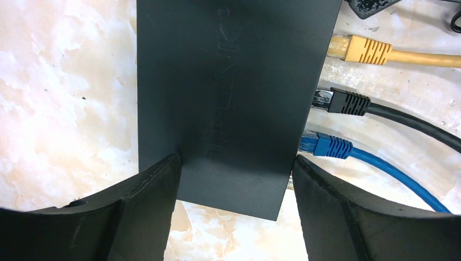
Fingertips: closer than 90 mm to the black TP-LINK switch at x=228, y=81?
[A] No
[B] Yes
Answer: [B]
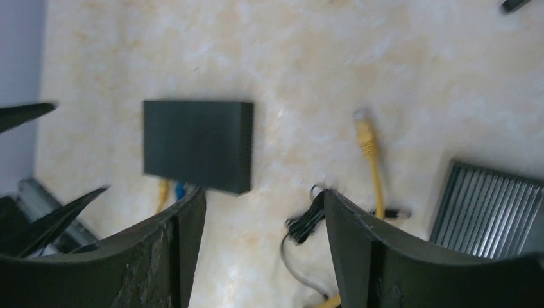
Fingertips: closer than 300 mm to the yellow plug at x=364, y=131?
[A] Yes
[B] No
Answer: [A]
